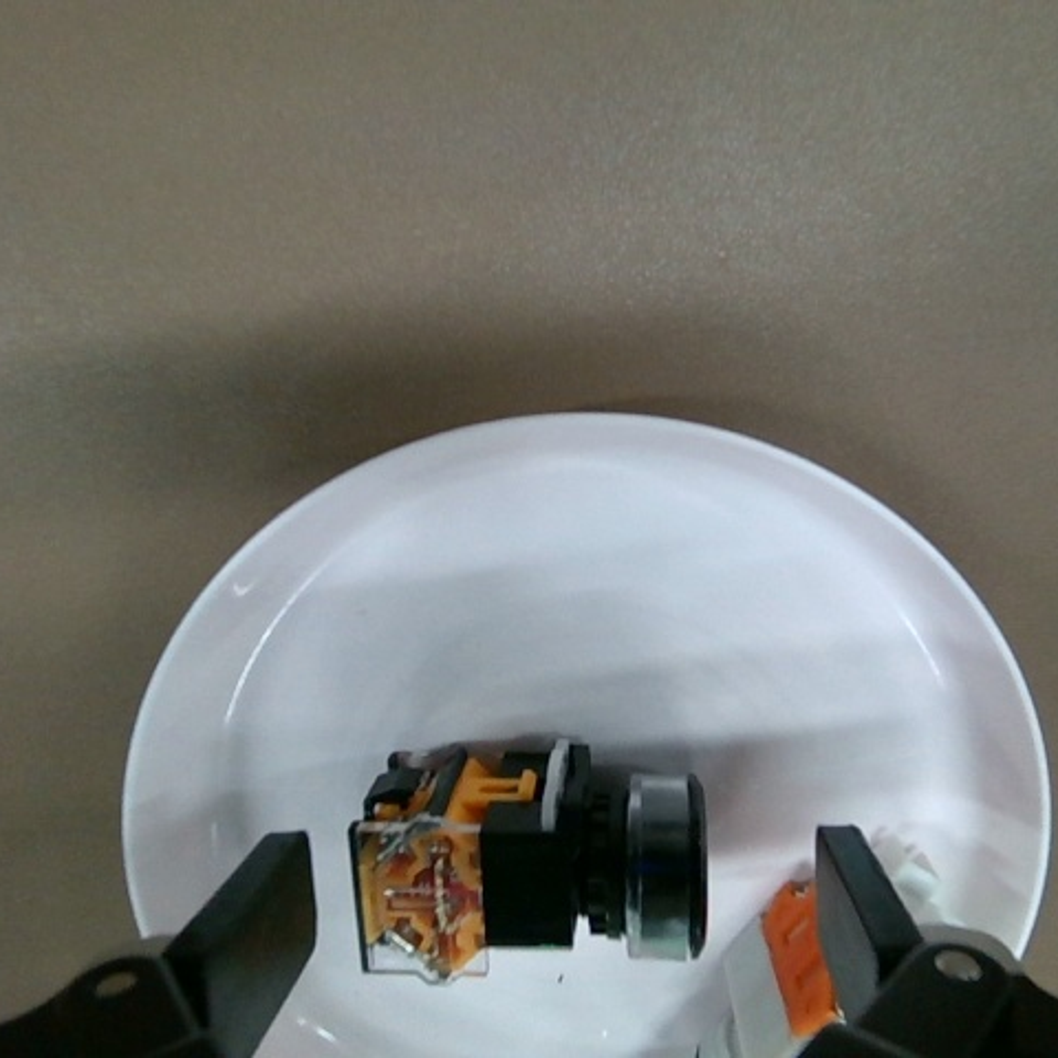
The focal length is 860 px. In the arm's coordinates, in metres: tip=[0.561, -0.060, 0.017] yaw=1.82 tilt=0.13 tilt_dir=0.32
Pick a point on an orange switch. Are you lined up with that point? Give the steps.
Orange switch: at (530, 862)
Spot straight below the gripper: (563, 842)
Gap right in the picture ≈ -0.006 m
Gap up in the picture ≈ 0.001 m
Picture right, in the arm's axes = (cos(yaw), sin(yaw)) = (cos(1.82), sin(1.82)) = (-0.247, 0.969)
Picture up, in the arm's axes = (-sin(yaw), cos(yaw)) = (-0.969, -0.247)
Move = gap right × picture right + gap up × picture up = -0.006 × (-0.247, 0.969) + 0.001 × (-0.969, -0.247) = (0.001, -0.006) m
Goal = tip + move = (0.561, -0.060) + (0.001, -0.006) = (0.562, -0.066) m
Length of the move = √(0.001² + (-0.006)²) = 0.006 m
Lined up (within 0.02 m)? 0.006 < 0.02, so yes
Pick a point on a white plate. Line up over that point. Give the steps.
White plate: at (574, 554)
Spot straight below the gripper: (563, 842)
Gap right in the picture ≈ 0.003 m
Gap up in the picture ≈ 0.053 m
Picture right, in the arm's axes = (cos(yaw), sin(yaw)) = (cos(1.82), sin(1.82)) = (-0.247, 0.969)
Picture up, in the arm's axes = (-sin(yaw), cos(yaw)) = (-0.969, -0.247)
Move = gap right × picture right + gap up × picture up = 0.003 × (-0.247, 0.969) + 0.053 × (-0.969, -0.247) = (-0.052, -0.010) m
Goal = tip + move = (0.561, -0.060) + (-0.052, -0.010) = (0.509, -0.070) m
Length of the move = √((-0.052)² + (-0.010)²) = 0.053 m
Already lined up (within 0.02 m)? 0.053 ≥ 0.02, so no
